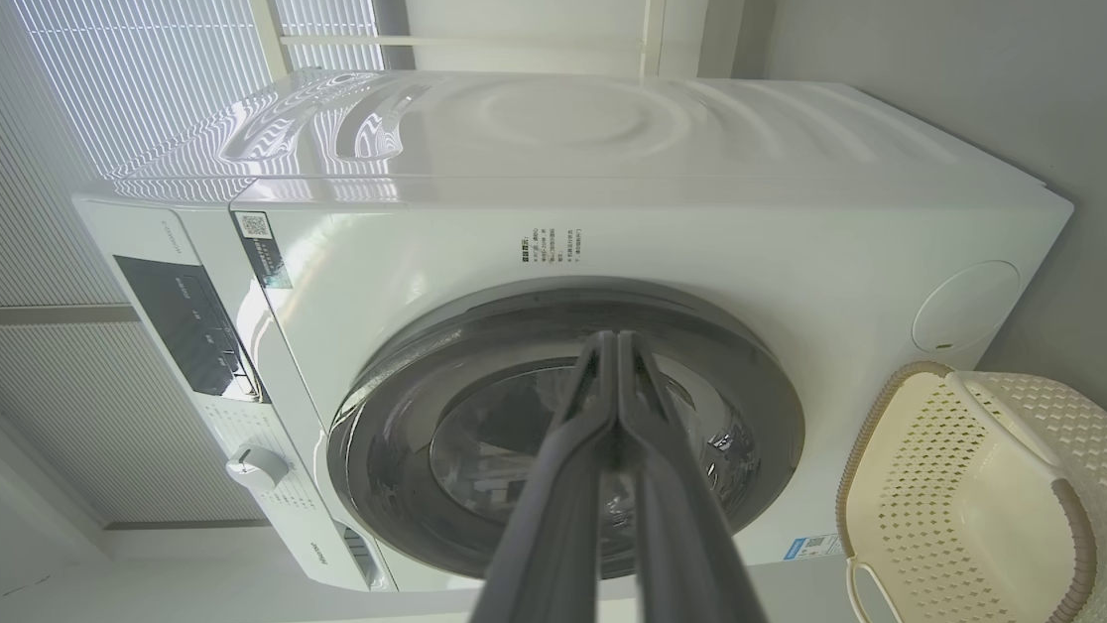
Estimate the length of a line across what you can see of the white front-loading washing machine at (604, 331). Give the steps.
Real span ≈ 78.0 cm
Edge pixels: (153, 331), (995, 331)
Apparent span = 995 - 153 = 842 px
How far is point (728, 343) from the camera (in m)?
0.403
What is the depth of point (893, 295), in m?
0.432
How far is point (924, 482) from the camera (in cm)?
54.1
